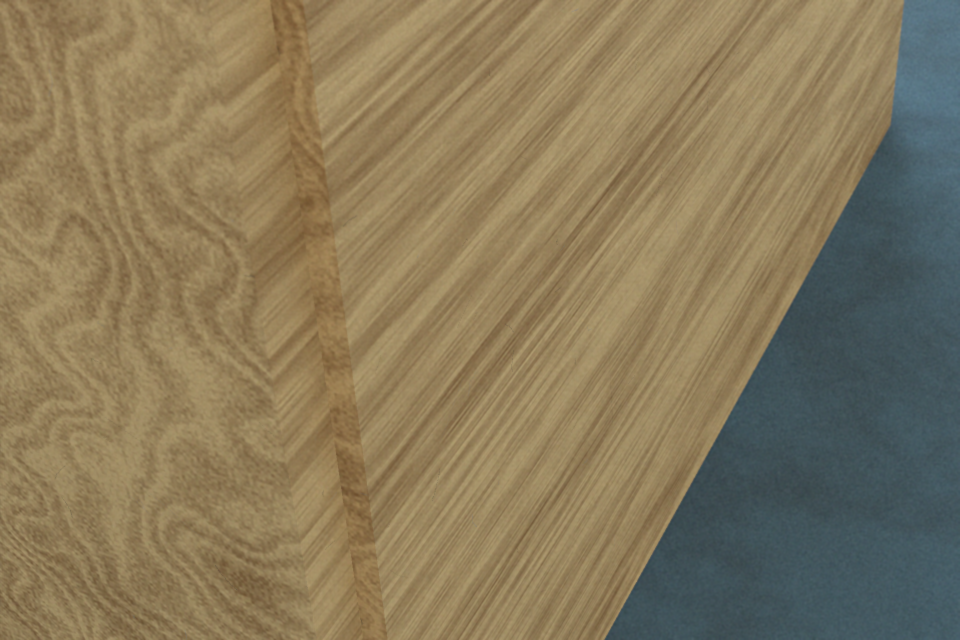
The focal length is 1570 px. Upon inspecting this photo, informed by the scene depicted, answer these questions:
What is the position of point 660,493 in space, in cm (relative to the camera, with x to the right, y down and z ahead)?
(3.2, 3.1, 28.0)

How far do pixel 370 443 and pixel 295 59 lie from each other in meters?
0.046

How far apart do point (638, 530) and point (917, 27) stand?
0.234 meters

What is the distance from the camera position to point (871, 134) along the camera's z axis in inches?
15.14

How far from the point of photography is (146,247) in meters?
0.151

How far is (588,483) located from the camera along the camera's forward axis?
0.241 metres

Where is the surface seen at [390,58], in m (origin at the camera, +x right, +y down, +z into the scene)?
(-0.009, -0.026, 0.153)

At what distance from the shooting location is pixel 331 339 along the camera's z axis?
0.160 meters

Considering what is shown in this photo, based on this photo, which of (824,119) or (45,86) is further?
(824,119)

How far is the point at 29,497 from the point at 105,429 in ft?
0.070

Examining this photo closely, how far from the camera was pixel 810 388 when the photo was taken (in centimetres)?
32.0

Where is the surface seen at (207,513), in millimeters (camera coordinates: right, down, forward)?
(-30, 21, 171)

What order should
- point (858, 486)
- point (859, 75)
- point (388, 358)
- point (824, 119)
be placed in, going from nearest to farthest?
1. point (388, 358)
2. point (858, 486)
3. point (824, 119)
4. point (859, 75)

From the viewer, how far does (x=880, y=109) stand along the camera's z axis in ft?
1.272

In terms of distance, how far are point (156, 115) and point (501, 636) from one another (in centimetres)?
10.7

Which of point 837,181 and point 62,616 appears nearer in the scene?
point 62,616

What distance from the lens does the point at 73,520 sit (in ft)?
0.604

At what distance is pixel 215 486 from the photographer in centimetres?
16.8

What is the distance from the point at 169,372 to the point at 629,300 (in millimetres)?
96

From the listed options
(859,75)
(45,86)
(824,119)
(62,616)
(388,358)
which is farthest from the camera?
(859,75)

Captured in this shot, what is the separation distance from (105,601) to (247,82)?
81 mm

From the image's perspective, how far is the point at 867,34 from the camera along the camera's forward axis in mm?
354
